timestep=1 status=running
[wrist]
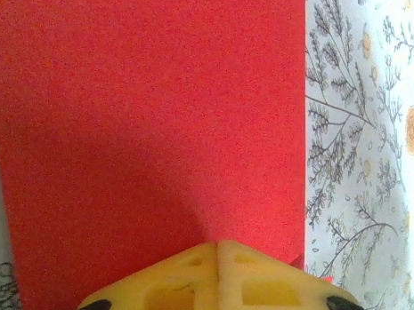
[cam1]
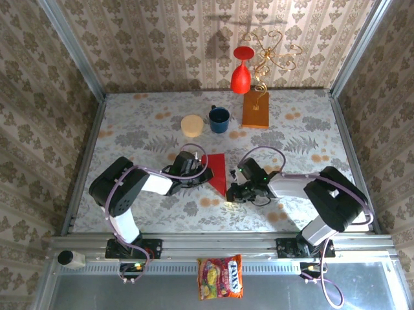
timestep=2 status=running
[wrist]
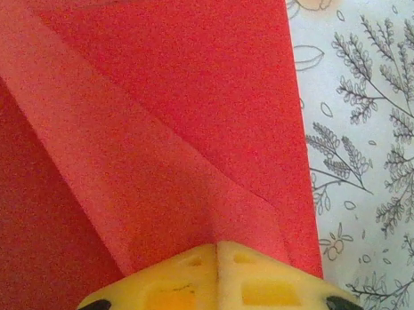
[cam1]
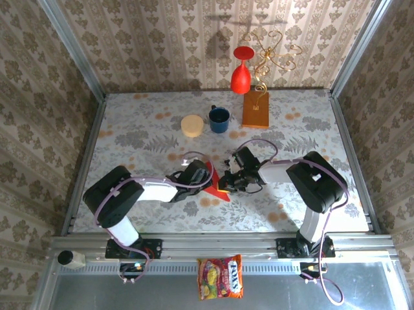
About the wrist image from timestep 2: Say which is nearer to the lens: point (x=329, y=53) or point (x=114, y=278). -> point (x=114, y=278)
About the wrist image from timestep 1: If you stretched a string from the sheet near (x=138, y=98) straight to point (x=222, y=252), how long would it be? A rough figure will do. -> 41 mm
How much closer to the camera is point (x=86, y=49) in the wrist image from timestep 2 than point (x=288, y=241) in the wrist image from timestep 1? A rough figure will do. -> 46 mm
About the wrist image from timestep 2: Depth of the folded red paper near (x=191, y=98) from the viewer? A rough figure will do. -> 93 mm
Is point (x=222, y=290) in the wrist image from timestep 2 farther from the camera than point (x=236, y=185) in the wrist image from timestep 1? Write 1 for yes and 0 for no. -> 0
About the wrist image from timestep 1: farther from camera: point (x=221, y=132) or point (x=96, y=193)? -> point (x=221, y=132)
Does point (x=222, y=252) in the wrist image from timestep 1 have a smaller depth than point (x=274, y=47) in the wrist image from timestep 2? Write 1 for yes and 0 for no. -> 1
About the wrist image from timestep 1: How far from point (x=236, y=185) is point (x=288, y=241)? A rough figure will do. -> 38 mm
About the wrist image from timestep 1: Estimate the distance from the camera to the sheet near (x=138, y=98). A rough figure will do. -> 76 mm
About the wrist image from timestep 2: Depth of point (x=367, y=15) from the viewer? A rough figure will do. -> 134 mm
